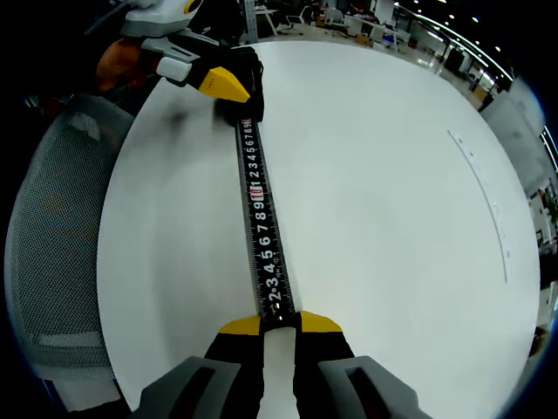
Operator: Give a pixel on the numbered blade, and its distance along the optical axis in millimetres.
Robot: (262, 227), 126 mm
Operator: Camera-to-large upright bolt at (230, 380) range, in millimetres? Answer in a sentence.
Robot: This photo doesn't show any large upright bolt.
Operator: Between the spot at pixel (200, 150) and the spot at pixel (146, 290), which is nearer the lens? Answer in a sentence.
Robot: Of the two, the spot at pixel (146, 290) and the spot at pixel (200, 150), the one nearest the camera is the spot at pixel (146, 290).
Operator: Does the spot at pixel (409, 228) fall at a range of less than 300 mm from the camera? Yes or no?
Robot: yes
